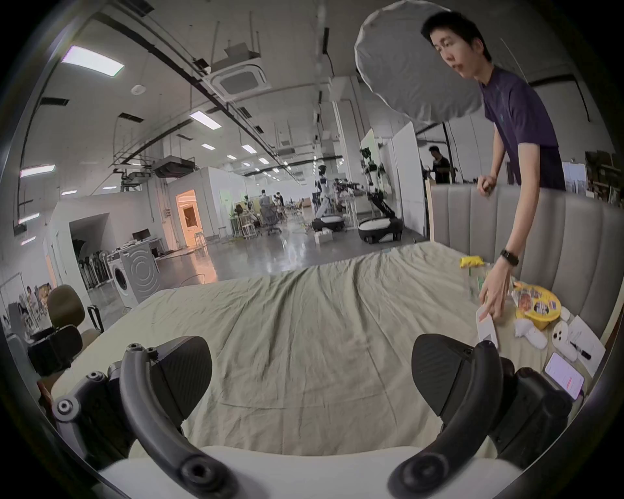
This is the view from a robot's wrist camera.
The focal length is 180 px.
Looking at this photo, what's the depth of pixel 282,129? (Unit: centimeters) No need to be exact.

678 cm

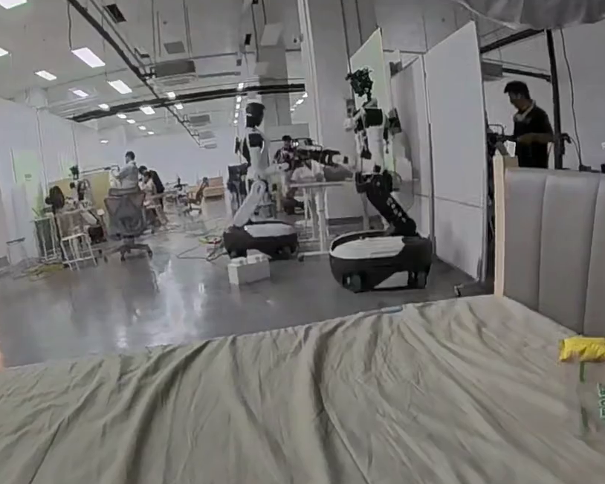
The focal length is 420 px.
Looking at this photo, what's the depth of pixel 33,220? (Unit: centimeters) No need to be exact.

596 cm

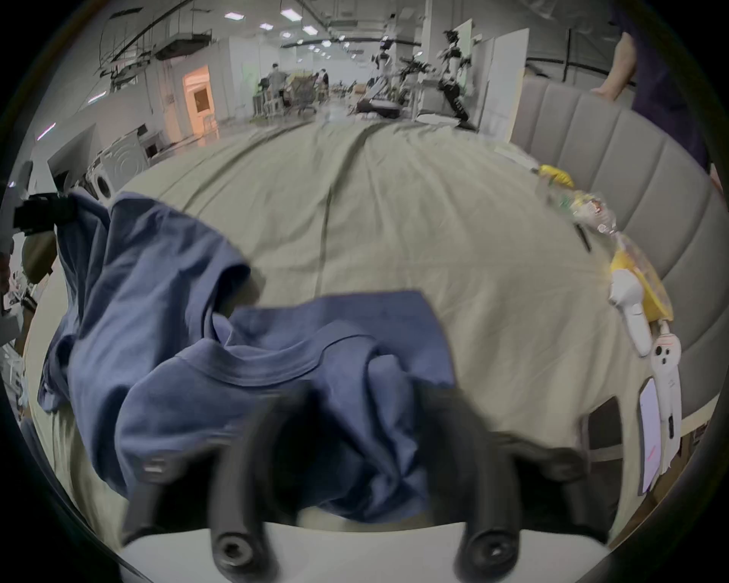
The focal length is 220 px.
Looking at this photo, what's the depth of pixel 304,310? (Unit: centimeters) No need to be exact.

15 cm

